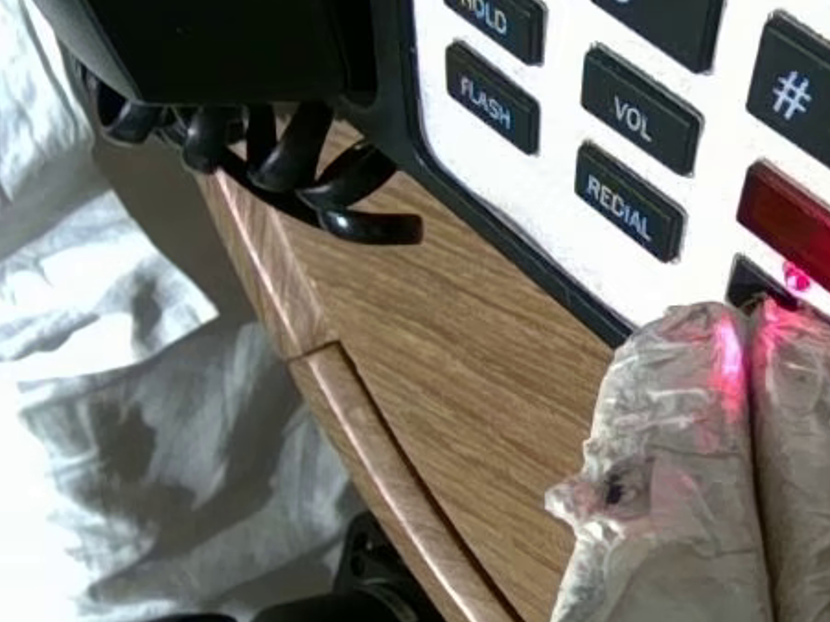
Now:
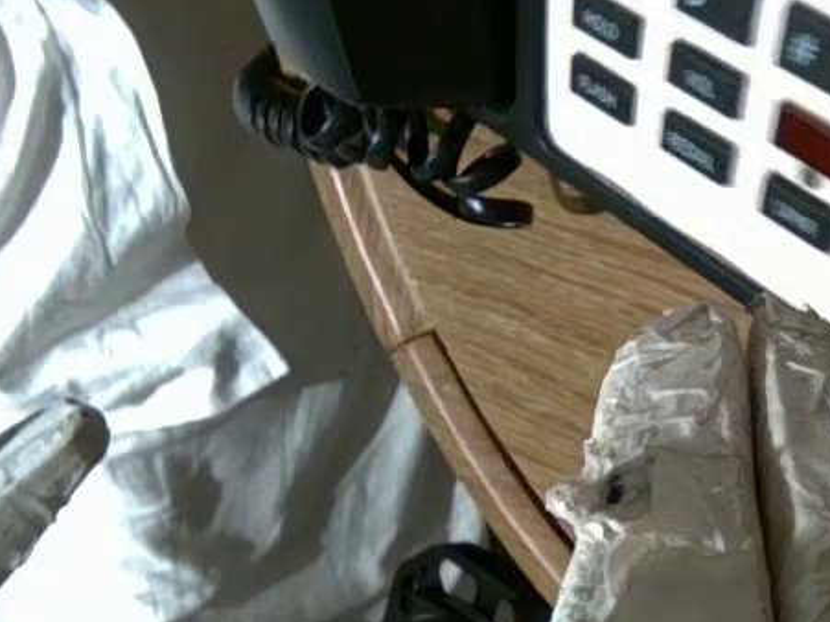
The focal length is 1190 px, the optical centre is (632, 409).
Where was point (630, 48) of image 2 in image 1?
[528, 49]
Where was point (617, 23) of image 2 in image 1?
[506, 10]
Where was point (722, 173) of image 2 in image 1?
[663, 245]
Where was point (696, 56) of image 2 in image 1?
[626, 76]
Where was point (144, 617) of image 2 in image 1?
[77, 573]
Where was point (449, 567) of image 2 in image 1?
hidden
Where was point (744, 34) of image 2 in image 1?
[699, 56]
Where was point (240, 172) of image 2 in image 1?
hidden
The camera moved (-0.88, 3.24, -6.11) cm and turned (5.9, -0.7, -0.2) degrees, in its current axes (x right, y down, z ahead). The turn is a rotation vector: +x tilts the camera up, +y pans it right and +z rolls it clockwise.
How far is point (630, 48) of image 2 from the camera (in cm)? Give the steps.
In image 1: (528, 49)
Lens distortion: small
Corrected for the turn = (528, 49) rotated by (-5.9, 0.7, 0.2) degrees = (546, 179)
Disparity in y = 179 - 48 = 131 px
Pixels from centre = 179 - 409 = -230 px
Depth = (focal length * move down - pixels from centre * move ahead) / disparity = (1190 * 3.24 - (-230) * (-6.11)) / 131 = (3855.6 - 1405.3) / 131 = 2450.3 / 131 = 18.7 cm
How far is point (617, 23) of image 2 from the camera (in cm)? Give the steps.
In image 1: (506, 10)
Lens distortion: small
Corrected for the turn = (506, 10) rotated by (-5.9, 0.7, 0.2) degrees = (525, 142)
Disparity in y = 142 - 23 = 119 px
Pixels from centre = 142 - 409 = -267 px
Depth = (focal length * move down - pixels from centre * move ahead) / disparity = (1190 * 3.24 - (-267) * (-6.11)) / 119 = (3855.6 - 1631.37) / 119 = 2224.23 / 119 = 18.7 cm
